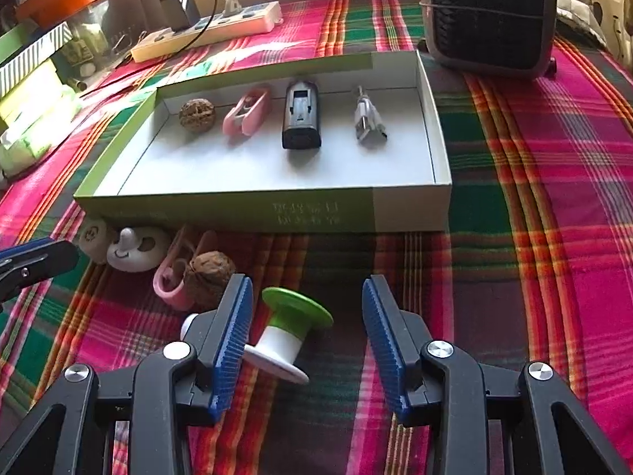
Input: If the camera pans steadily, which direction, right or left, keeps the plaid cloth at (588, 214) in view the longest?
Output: Right.
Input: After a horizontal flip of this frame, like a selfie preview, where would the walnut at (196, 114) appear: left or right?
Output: Right.
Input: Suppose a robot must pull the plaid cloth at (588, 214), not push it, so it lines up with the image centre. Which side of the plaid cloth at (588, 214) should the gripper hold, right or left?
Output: Left.
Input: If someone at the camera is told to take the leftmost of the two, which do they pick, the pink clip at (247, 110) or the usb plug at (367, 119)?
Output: The pink clip.
